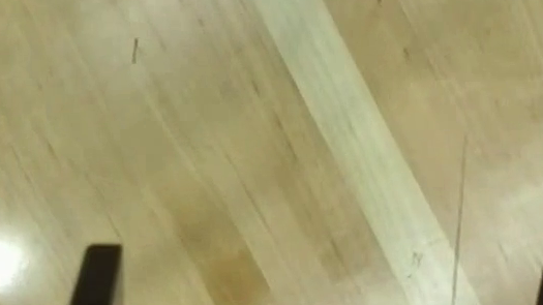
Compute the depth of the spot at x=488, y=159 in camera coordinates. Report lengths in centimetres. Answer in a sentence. Its depth is about 33.4 centimetres.
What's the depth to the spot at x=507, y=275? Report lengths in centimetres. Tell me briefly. 33.4 centimetres or so.
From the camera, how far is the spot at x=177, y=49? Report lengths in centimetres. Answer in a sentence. I'd say 33.8 centimetres.
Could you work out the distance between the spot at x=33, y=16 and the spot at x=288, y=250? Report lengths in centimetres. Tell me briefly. About 15.7 centimetres apart.
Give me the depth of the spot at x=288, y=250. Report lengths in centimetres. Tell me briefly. 34.1 centimetres or so.
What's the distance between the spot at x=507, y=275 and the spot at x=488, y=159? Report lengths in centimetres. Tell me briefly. approx 5.0 centimetres
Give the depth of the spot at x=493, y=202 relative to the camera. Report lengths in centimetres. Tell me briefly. 33.1 centimetres, roughly.
